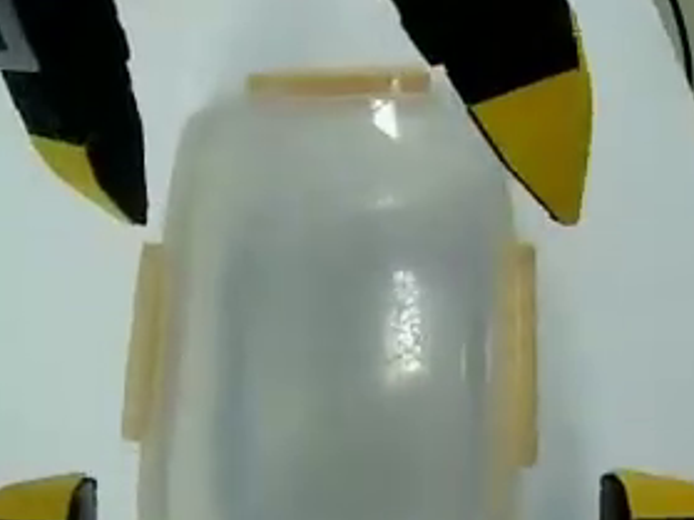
> Say whether the spot at pixel (503,493) sits closer to the lens than the spot at pixel (563,170) does. Yes or no?
no
> How distant is the spot at pixel (677,269) from the spot at pixel (503,493)? Reply in plain English.
The straight-line distance between the spot at pixel (503,493) and the spot at pixel (677,269) is 0.122 m.
> At what distance from the camera does the spot at pixel (610,359) appear? Reply in plain English.
The picture puts the spot at pixel (610,359) at a depth of 0.194 m.
> Depth-wise, the spot at pixel (677,269) or the spot at pixel (284,63): which comes first? Reply in plain English.
In this photo, of the spot at pixel (677,269) and the spot at pixel (284,63), the one closer to the camera is the spot at pixel (677,269).
> Please report the distance between the lens and the spot at pixel (180,75). Reply in plain English.
The spot at pixel (180,75) has a depth from the camera of 0.265 m.
> distance camera the spot at pixel (289,200)
Reply in plain English.
The estimated depth of the spot at pixel (289,200) from the camera is 0.234 m.
